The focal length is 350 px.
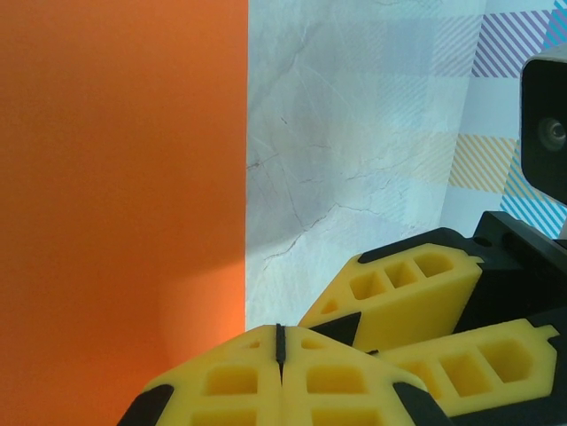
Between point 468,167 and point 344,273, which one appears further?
point 468,167

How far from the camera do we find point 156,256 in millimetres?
105

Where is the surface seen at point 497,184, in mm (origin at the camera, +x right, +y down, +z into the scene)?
(344, -47, 541)

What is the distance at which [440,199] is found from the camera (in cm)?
51.4

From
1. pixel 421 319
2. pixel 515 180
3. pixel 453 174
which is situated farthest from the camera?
pixel 453 174

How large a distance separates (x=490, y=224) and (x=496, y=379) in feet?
0.224

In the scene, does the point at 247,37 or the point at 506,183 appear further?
the point at 506,183

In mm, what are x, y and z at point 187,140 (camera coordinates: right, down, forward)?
(-27, -22, 104)

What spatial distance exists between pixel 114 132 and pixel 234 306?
8.6 centimetres

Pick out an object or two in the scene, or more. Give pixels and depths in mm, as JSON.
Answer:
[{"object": "checked wall", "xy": [523, 36], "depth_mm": 482}]

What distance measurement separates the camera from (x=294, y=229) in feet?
0.564

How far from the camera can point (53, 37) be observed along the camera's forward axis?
70 millimetres

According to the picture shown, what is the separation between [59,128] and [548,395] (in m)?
0.122

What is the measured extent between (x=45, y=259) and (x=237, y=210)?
2.61 inches

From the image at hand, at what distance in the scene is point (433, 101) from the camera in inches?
13.70

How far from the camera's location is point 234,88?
11.5cm

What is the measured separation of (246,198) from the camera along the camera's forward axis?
13.5 centimetres

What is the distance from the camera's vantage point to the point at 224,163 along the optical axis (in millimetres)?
120
